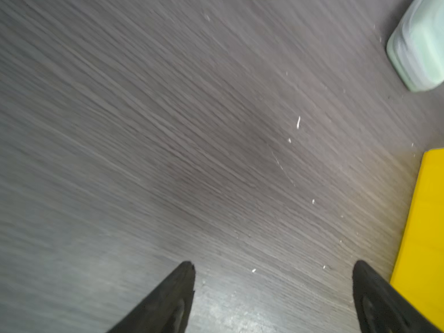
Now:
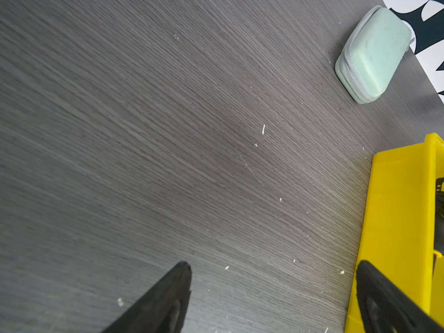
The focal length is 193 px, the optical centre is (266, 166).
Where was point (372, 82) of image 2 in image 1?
[434, 65]
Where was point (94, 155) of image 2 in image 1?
[125, 151]
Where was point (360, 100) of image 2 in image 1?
[414, 87]
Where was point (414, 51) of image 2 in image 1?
out of view
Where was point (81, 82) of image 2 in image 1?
[111, 73]
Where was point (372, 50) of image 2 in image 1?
[439, 23]
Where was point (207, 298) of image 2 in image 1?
[233, 299]
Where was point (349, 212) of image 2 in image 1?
[388, 218]
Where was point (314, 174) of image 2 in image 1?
[352, 174]
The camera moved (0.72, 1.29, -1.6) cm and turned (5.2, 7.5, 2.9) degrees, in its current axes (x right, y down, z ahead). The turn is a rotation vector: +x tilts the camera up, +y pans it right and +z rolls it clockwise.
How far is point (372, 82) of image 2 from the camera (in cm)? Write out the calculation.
In image 1: (434, 65)
Lens distortion: small, but non-square pixels can throw off triangulation
Depth by eye ≈ 24.2 cm
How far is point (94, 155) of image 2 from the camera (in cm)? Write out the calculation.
In image 1: (125, 151)
Lens distortion: small
Corrected for the turn = (125, 151) rotated by (-5.2, -7.5, -2.9) degrees = (82, 177)
Parallax in y = 177 - 155 = 22 px
Pixels from centre = 177 - 166 = 11 px
Depth = (focal length * move down - pixels from centre * move ahead) / parallax = (193 * 1.29 - 11 * (-1.6)) / 22 = (248.97 - (-17.6)) / 22 = 266.57 / 22 = 12.1 cm
